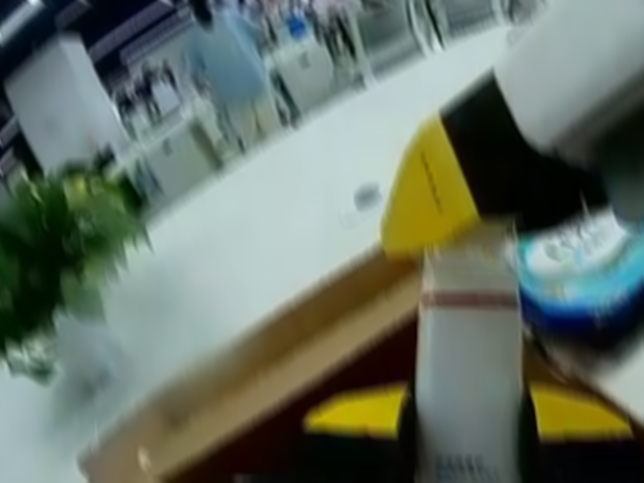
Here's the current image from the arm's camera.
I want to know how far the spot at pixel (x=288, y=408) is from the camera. 23.6 cm
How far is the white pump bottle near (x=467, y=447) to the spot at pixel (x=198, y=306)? 53.7 cm
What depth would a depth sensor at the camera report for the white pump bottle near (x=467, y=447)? 9.1 cm
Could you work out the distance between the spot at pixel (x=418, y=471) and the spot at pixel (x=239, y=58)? 276.0 cm
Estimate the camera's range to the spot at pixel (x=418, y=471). 9.3 cm
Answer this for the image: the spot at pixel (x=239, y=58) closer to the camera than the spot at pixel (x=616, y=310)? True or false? false
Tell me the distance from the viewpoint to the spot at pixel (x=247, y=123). 279.3 cm
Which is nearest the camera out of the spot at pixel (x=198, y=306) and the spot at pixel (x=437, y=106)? the spot at pixel (x=198, y=306)
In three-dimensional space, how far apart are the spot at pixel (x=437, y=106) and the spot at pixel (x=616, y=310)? 57.2 cm
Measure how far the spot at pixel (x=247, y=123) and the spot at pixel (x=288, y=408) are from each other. 274.2 cm
